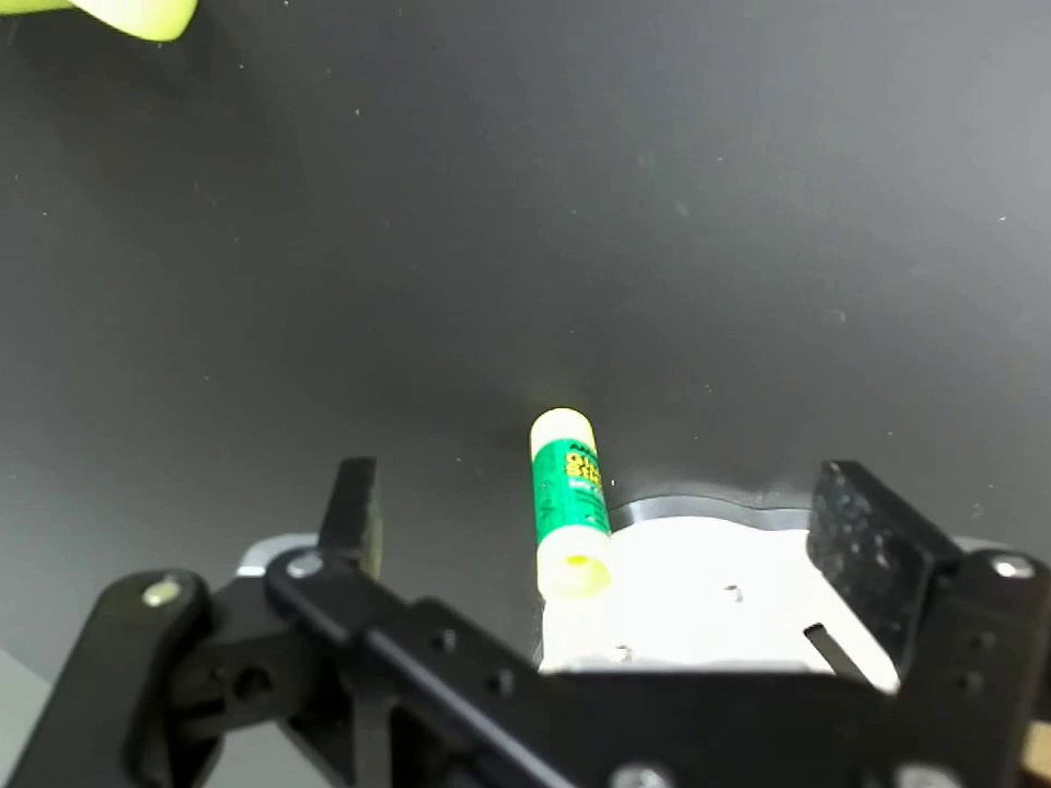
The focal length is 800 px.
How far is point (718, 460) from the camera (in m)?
0.408
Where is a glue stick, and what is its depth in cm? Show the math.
Pixel: (569, 505)
Edge pixels: (535, 505), (603, 501)
Size in pixels = √((603 − 535)² + (505 − 501)²) = 68 px
True size ≈ 2.8 cm
Depth = focal length × true size ÷ size in pixels = 800 × 2.8 ÷ 68 = 32.9 cm
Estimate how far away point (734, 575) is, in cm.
41.8
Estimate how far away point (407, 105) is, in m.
0.339
